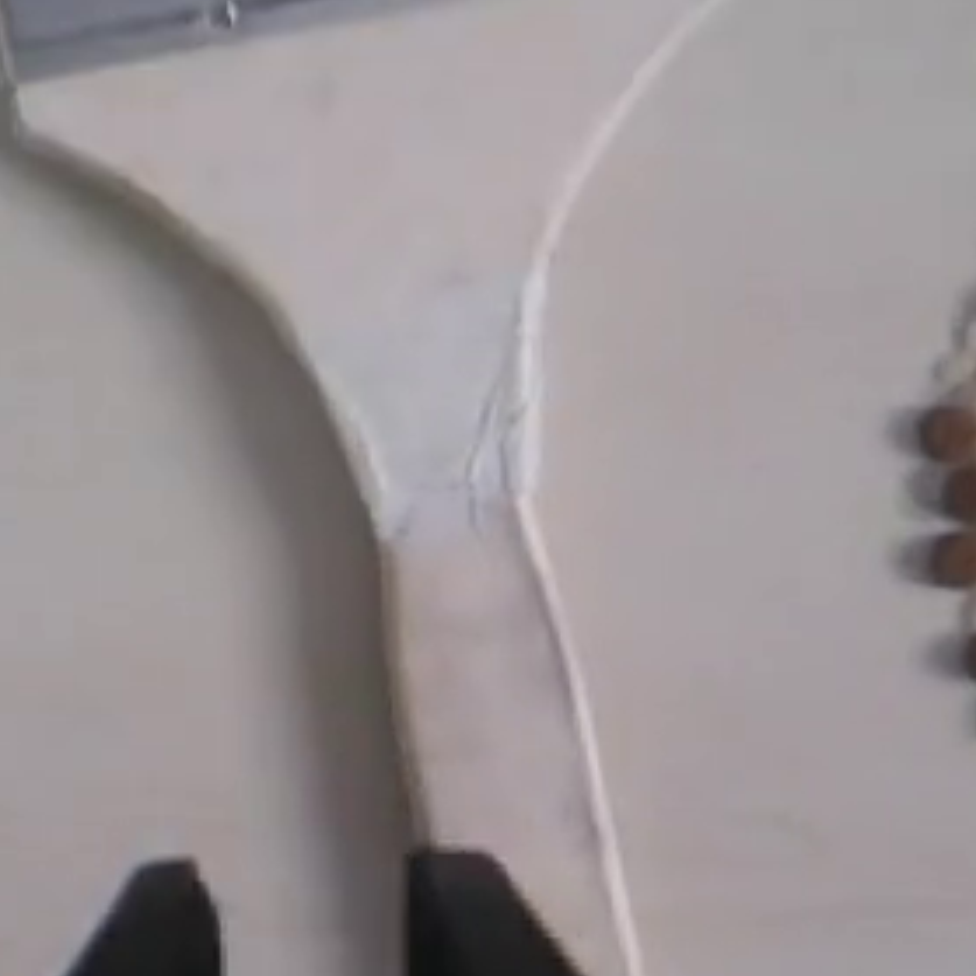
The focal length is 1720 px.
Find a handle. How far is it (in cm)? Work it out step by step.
Position in the image: (494, 722)
Edges: (414, 800), (596, 761)
Span in the image = sqrt((596 - 414)**2 + (800 - 761)**2) = 186 px
True span ~ 2.5 cm
Depth = focal length * true span / span in the image = 1720 * 2.5 / 186 = 23.1 cm
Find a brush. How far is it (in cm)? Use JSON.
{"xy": [341, 8], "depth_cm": 23.3}
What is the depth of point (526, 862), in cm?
22.8
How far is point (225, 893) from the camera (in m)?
0.24
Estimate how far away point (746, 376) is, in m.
0.23
